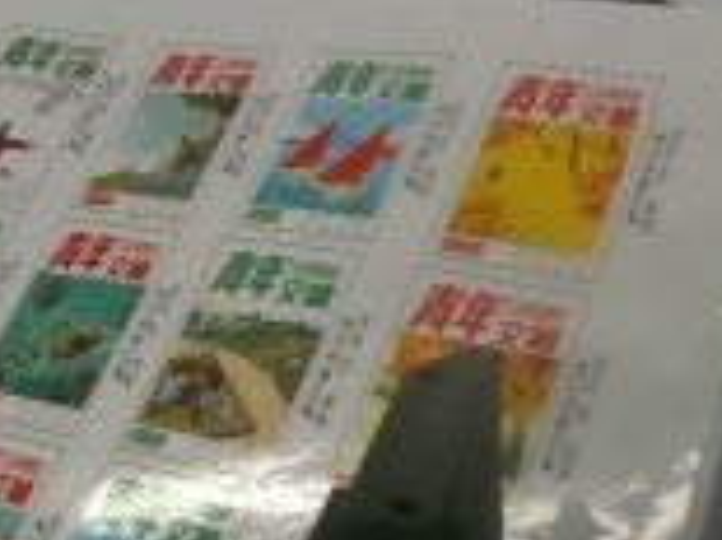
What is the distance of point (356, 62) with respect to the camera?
0.191 m

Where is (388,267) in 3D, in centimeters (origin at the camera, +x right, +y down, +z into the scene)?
(0.5, 0.0, 16.9)

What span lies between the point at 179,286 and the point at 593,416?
81 mm

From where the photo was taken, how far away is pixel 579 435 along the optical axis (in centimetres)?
13.8

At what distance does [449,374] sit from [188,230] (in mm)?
100

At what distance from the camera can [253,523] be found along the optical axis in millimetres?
157

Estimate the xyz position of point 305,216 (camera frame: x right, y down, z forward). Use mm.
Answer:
(-9, -9, 182)

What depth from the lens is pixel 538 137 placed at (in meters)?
0.166

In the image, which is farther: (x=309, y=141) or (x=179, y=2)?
(x=179, y=2)

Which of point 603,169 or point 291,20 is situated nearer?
point 603,169

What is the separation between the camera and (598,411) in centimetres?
14.0

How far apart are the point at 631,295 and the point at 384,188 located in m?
0.050

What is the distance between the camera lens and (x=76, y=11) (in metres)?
0.231

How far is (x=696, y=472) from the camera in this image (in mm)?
128

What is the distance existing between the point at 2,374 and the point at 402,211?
0.079 meters

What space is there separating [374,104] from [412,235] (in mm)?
28

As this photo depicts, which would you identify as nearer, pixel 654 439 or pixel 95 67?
pixel 654 439

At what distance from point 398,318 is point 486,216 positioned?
0.022 m

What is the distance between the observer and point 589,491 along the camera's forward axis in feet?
0.437

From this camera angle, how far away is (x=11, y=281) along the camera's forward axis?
206 mm

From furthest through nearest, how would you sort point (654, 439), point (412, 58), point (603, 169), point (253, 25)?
point (253, 25) → point (412, 58) → point (603, 169) → point (654, 439)

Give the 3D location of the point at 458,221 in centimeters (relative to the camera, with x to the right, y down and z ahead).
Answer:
(1.6, -0.8, 16.7)

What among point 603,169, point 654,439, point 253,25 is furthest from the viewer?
point 253,25
